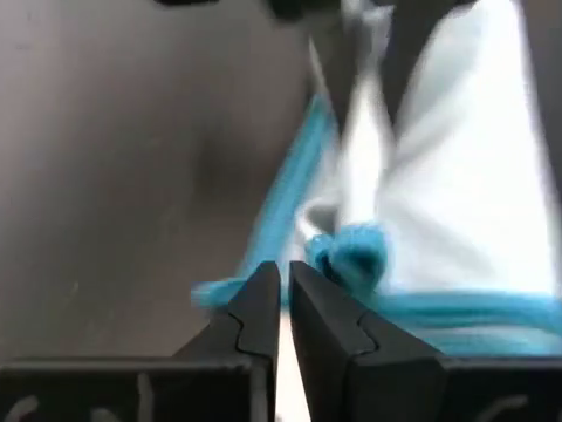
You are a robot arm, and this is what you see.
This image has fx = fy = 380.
1. Give me the depth of the spot at pixel x=25, y=240.
15.9 centimeters.
2. What is the depth value of the spot at pixel x=430, y=116?
14.4 centimeters.
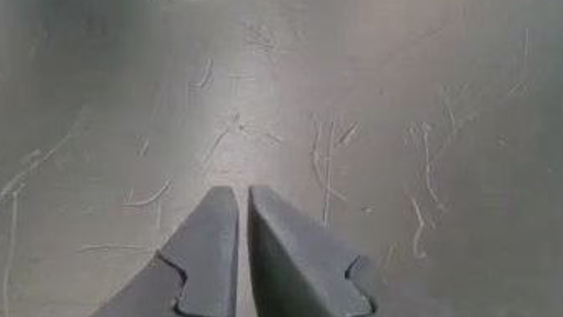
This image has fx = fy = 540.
3. Give me the depth of the spot at pixel x=402, y=30.
22.0 centimeters.
4. What is the depth value of the spot at pixel x=259, y=15?
21.9 centimeters.
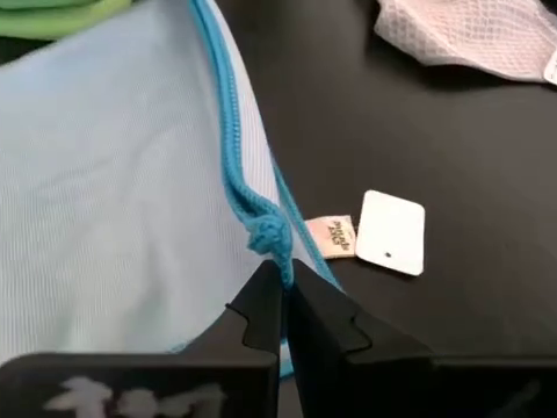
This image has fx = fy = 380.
5. Give me the depth of the spot at pixel x=489, y=95.
30.0 centimeters.
6. What is the depth value of the spot at pixel x=472, y=294?
20.0 centimeters.
